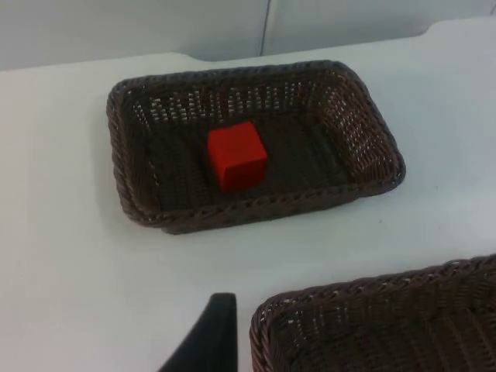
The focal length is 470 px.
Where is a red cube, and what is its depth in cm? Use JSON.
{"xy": [236, 151], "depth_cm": 48.6}
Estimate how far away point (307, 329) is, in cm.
43.4
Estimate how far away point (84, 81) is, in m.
0.614
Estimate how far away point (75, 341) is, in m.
0.433
